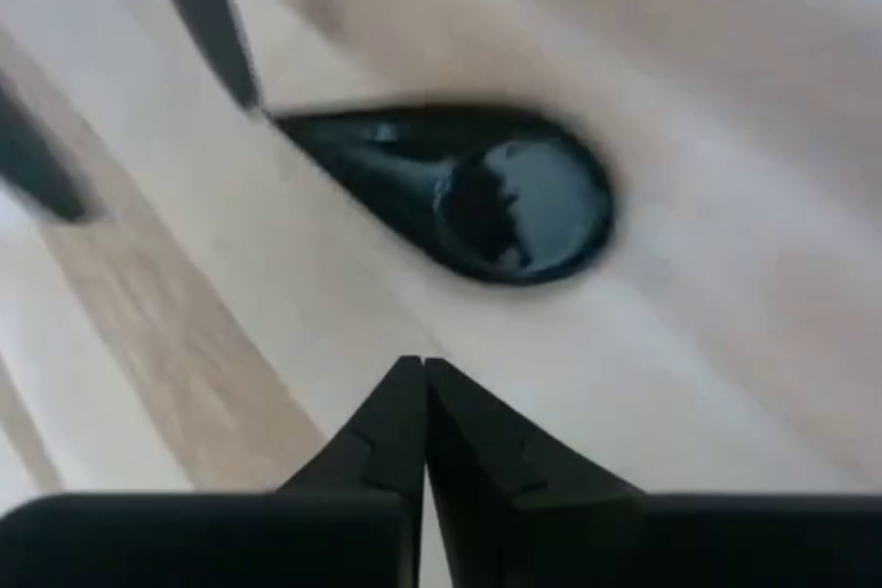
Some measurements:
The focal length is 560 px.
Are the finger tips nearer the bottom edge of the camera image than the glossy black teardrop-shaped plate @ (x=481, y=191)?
yes
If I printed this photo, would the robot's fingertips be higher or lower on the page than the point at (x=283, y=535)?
higher
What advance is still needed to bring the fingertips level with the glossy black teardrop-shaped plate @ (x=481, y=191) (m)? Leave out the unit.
0.06
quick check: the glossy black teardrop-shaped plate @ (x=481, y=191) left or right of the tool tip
right
